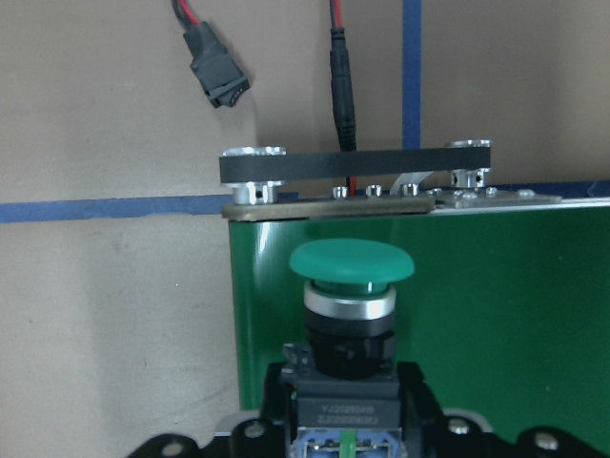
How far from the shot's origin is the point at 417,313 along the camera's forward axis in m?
0.179

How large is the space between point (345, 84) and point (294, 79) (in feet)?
0.086

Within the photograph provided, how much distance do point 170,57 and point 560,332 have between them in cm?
22.2

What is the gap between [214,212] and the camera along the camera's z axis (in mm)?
235

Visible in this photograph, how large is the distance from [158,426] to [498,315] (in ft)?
0.635

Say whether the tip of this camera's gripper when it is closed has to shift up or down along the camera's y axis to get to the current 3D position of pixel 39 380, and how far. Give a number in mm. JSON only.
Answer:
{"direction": "down", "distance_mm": 24}

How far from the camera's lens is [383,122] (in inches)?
9.29

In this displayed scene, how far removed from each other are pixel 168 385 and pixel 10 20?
20.2 centimetres

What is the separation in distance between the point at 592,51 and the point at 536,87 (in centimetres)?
3.7

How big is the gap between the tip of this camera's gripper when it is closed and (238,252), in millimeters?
63

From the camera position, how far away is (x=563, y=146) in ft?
0.815

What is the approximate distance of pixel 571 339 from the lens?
0.188 metres

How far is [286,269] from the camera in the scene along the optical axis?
0.559 feet

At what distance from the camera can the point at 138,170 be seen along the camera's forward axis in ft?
0.749

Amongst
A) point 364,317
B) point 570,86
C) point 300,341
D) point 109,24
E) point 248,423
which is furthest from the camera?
point 570,86

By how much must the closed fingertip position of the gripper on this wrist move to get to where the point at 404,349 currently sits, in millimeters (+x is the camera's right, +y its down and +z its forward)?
(27, -9, 21)

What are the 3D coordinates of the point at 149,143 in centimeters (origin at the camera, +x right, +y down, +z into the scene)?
(-8.1, -4.5, 22.7)

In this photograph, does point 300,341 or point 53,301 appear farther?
point 53,301

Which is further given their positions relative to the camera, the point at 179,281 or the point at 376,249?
the point at 179,281

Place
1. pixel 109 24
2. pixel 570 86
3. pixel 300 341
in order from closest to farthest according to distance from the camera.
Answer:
pixel 300 341, pixel 109 24, pixel 570 86

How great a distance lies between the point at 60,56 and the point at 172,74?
54 mm

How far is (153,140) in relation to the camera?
227mm

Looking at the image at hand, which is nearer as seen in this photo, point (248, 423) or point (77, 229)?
point (248, 423)

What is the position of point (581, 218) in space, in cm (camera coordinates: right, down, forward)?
(11.2, -0.5, 18.0)

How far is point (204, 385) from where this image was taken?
0.820 feet

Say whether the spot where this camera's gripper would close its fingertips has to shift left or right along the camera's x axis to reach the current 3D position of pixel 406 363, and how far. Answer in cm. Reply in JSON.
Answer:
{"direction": "right", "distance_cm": 2.2}

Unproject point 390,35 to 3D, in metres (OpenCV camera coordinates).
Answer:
(0.043, -0.101, 0.230)
